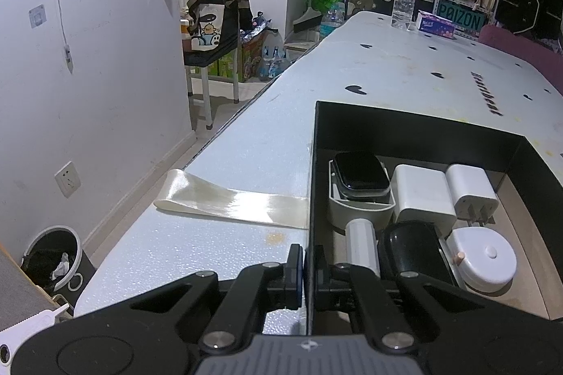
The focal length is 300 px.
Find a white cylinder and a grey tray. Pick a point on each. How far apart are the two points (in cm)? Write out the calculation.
White cylinder: at (362, 244), depth ≈ 18.0 cm
Grey tray: at (361, 214), depth ≈ 19.6 cm
Difference across the image ≈ 1.7 cm
Depth difference = 19.6 - 18.0 = 1.6 cm
Straight-line distance = √(difference across the image² + depth difference²) = √(1.7² + 1.6²) = 2.3 cm
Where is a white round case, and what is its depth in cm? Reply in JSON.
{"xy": [484, 260], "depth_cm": 17.9}
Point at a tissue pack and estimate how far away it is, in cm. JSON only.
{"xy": [435, 25], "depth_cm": 79.7}
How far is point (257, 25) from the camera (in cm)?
188.2
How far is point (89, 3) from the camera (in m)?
0.620
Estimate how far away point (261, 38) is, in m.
2.011
